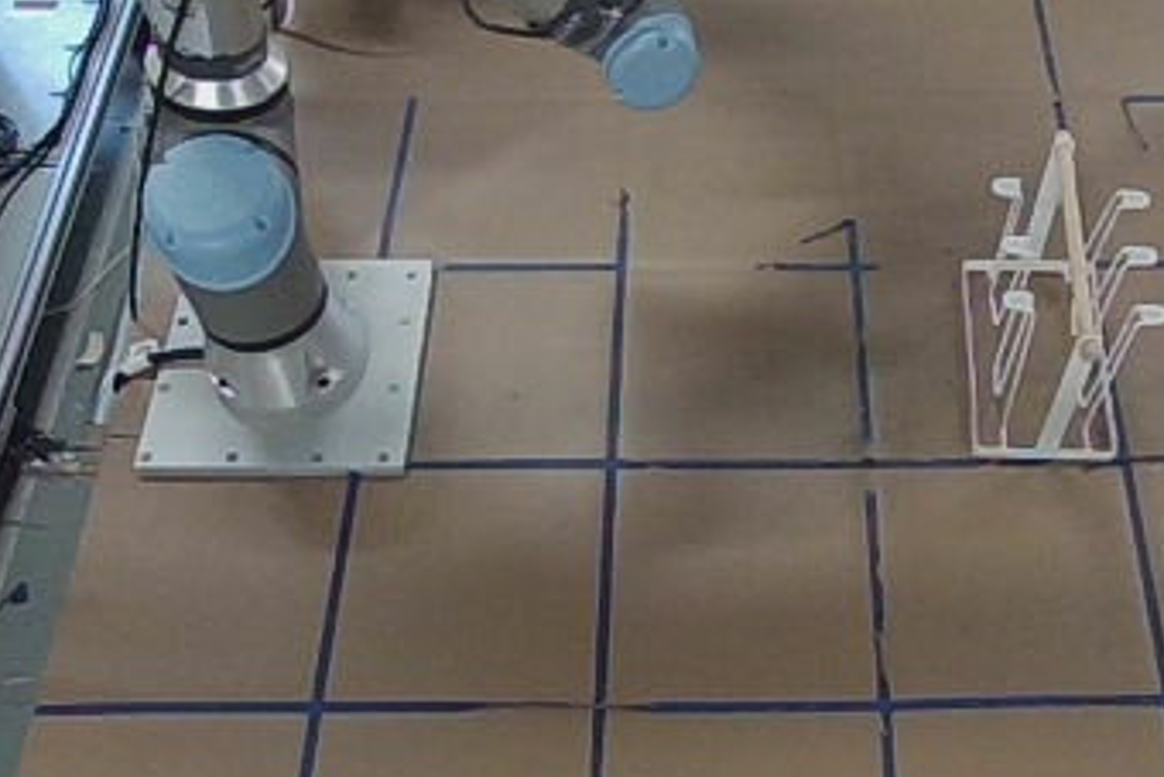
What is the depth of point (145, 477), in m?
1.179
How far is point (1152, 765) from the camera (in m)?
1.031
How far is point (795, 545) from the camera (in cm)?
113.6
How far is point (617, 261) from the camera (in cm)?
130.3
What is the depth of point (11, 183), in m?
2.256
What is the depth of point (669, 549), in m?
1.137
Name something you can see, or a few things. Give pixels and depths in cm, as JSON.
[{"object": "white wire cup rack", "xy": [1045, 333], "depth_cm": 124.4}]
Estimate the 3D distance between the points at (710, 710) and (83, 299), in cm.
181.2
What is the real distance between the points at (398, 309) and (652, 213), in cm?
28.3
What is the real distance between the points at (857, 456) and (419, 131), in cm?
63.1
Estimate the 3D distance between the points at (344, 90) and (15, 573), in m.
1.107
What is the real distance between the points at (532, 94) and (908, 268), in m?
0.483
